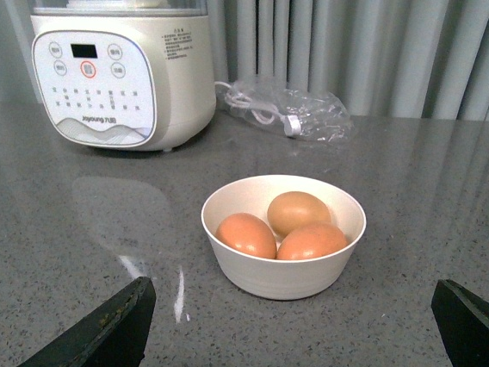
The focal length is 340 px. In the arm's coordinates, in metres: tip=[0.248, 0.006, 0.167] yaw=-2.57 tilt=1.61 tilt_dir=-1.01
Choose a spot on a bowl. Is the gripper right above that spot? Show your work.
Bowl: pixel (269, 279)
Spot straight below the gripper: below the image
Gap right in the image ≈ -0.003 m
Gap up in the image ≈ 0.093 m
Image right, in the arm's axes = (cos(yaw), sin(yaw)) = (cos(-2.57), sin(-2.57)) = (-0.841, -0.541)
Image up, in the arm's axes = (-sin(yaw), cos(yaw)) = (0.541, -0.841)
Move = gap right · image right + gap up · image up = -0.003 · (-0.841, -0.541) + 0.093 · (0.541, -0.841) = (0.053, -0.077) m
Goal = tip + move = (0.248, 0.006) + (0.053, -0.077) = (0.301, -0.071) m
Distance to move = √(0.053² + (-0.077)²) = 0.093 m
Lined up (within 0.02 m)? 0.093 ≥ 0.02, so no
